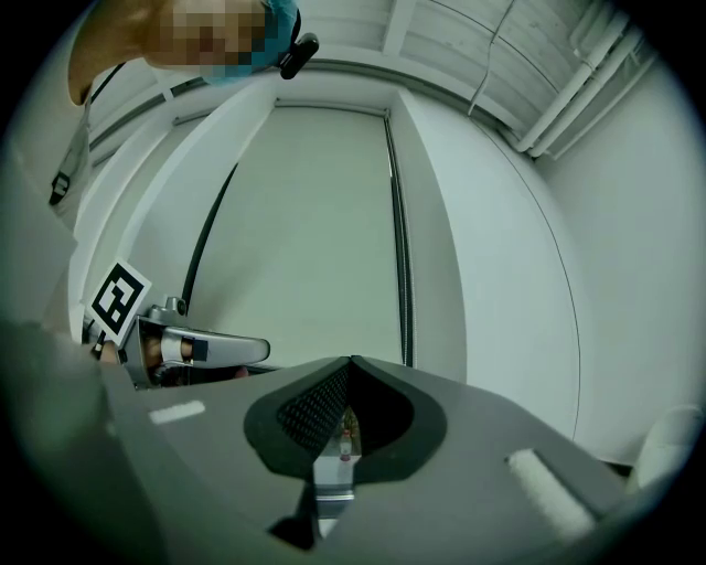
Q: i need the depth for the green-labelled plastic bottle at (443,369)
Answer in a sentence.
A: I don't see any green-labelled plastic bottle in this image.
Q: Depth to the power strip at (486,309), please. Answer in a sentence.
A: I can't spot any power strip.
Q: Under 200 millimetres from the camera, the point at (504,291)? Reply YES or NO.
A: NO
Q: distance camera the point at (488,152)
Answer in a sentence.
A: The distance from the camera to the point at (488,152) is 557 millimetres.
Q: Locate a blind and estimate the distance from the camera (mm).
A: (308,231), 535 millimetres
